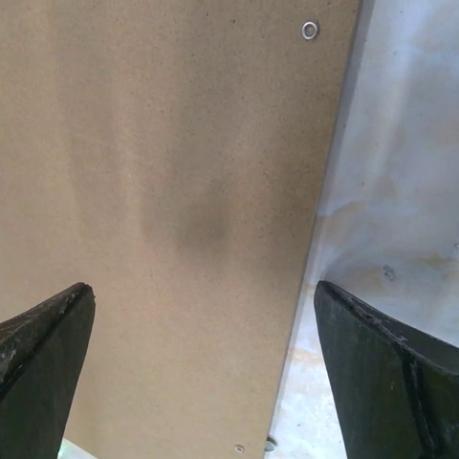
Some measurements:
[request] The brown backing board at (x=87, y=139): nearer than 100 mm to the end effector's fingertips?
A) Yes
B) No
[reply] A) Yes
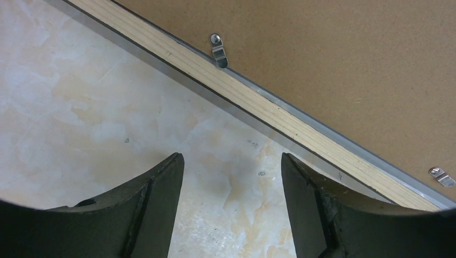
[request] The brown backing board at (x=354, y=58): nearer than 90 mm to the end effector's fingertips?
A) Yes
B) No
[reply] B) No
